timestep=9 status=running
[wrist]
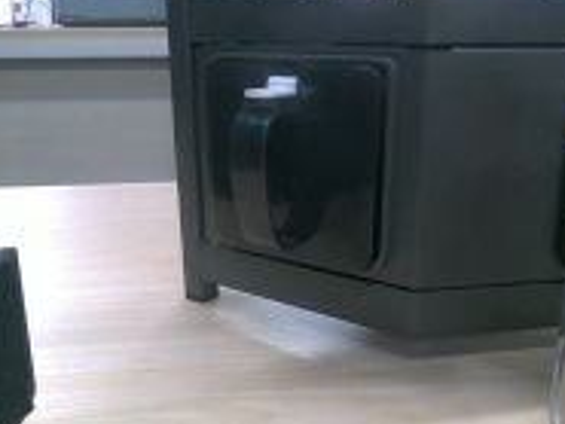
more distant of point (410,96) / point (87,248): Point (87,248)
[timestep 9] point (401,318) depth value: 9 inches
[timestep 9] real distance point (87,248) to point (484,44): 9 inches
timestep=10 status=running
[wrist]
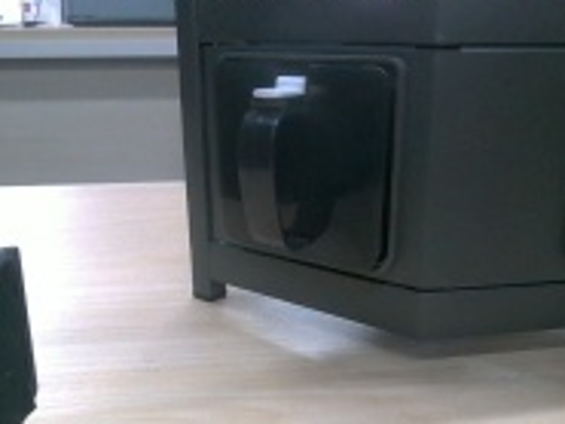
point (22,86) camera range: 60 inches
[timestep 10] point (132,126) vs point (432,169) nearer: Point (432,169)
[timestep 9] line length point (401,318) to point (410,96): 3 inches
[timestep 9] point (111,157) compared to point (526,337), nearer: Point (526,337)
